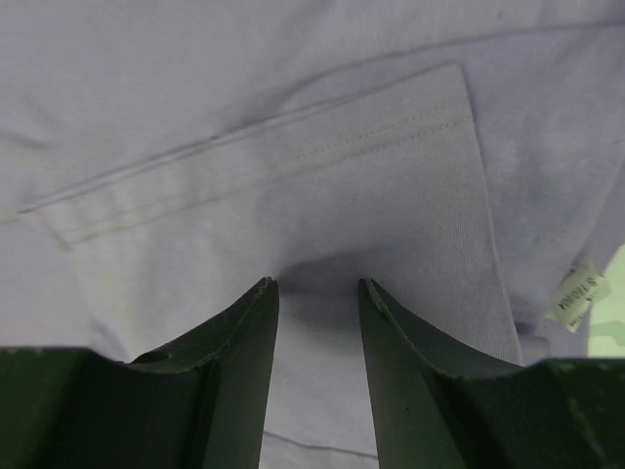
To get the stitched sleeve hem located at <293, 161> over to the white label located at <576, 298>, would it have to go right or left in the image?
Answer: Right
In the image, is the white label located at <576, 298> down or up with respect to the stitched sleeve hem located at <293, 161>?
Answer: Down
